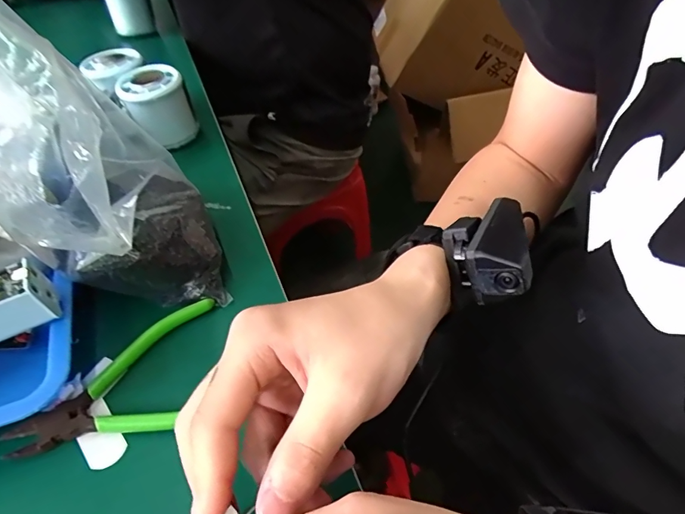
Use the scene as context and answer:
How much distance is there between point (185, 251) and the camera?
0.269m

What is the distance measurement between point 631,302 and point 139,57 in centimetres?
46.2

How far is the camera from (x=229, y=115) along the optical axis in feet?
2.074

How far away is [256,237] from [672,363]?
28.1 cm

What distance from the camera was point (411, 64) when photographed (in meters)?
1.134

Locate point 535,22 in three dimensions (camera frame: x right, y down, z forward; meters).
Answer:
(0.133, -0.161, 0.286)

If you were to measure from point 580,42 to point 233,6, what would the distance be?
1.292 ft

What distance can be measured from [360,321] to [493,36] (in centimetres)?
118.4

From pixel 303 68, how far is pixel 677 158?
567mm

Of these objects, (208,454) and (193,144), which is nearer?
(208,454)

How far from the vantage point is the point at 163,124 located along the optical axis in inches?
15.08

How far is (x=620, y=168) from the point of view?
0.719 feet

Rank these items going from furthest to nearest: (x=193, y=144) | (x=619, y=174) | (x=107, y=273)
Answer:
(x=193, y=144), (x=107, y=273), (x=619, y=174)

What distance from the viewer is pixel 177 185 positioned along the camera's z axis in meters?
0.304

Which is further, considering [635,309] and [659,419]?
[635,309]

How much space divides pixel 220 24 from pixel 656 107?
48.0 cm

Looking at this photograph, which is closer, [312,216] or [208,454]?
[208,454]

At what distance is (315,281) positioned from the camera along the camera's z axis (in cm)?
106.7

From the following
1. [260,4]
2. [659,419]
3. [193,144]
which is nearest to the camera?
[659,419]

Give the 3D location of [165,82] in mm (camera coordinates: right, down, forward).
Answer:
(-156, -153, 364)

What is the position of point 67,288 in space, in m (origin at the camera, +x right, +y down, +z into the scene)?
(-0.167, 0.019, 0.252)

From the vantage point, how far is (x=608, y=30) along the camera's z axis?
0.746ft

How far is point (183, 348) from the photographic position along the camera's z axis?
26.6cm
